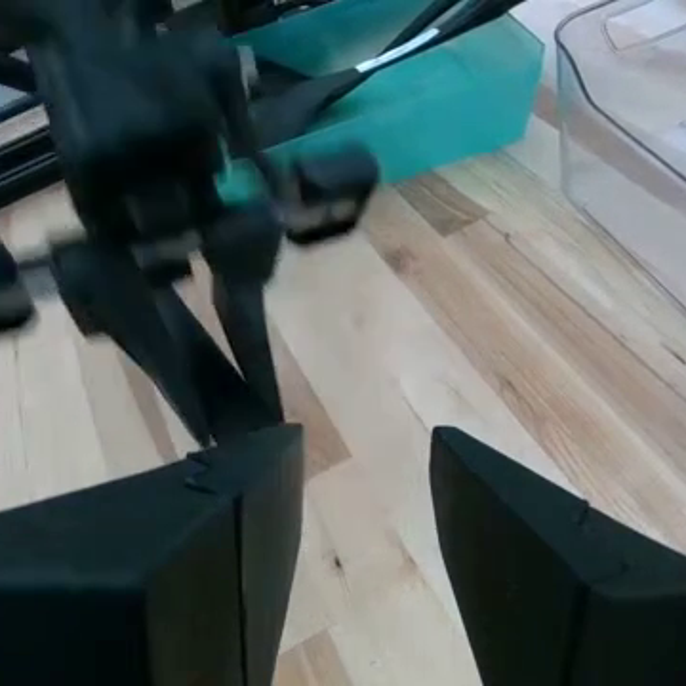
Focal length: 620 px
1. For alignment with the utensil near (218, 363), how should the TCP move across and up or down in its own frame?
Move the gripper 46 millimetres left and 32 millimetres down.
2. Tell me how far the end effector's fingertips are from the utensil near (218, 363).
I estimate 132 millimetres.
